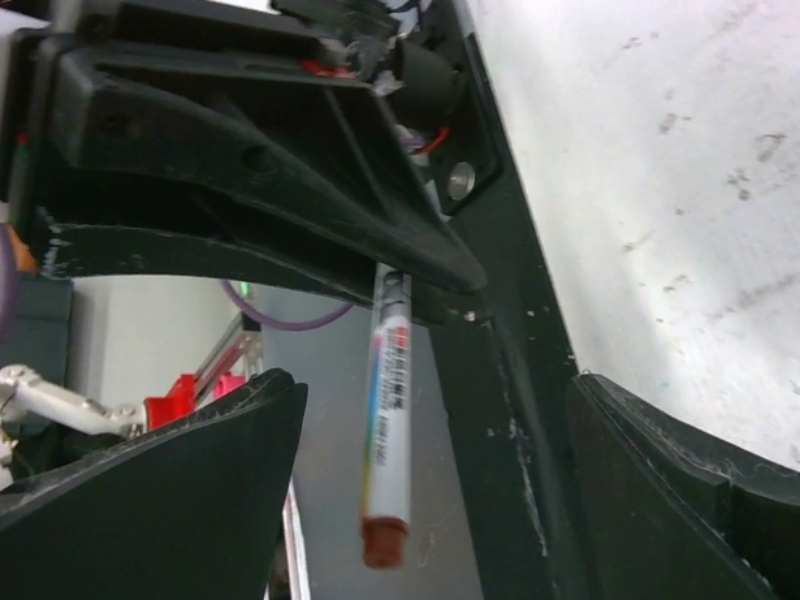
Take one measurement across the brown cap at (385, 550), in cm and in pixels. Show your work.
Actual size ≈ 1.0 cm
Edges: (385, 518), (385, 568)
Size in pixels = 568 − 518 = 50 px
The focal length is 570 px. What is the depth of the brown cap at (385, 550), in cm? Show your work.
Distance from the camera = focal length × actual size ÷ size in pixels = 570 × 1.0 ÷ 50 = 11.4 cm
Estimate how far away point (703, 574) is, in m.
0.072
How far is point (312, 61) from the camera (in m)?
0.183
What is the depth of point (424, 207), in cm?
19.4
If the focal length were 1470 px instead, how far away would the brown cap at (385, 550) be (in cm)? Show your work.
Distance from the camera = focal length × actual size ÷ size in pixels = 1470 × 1.0 ÷ 50 = 29.4 cm
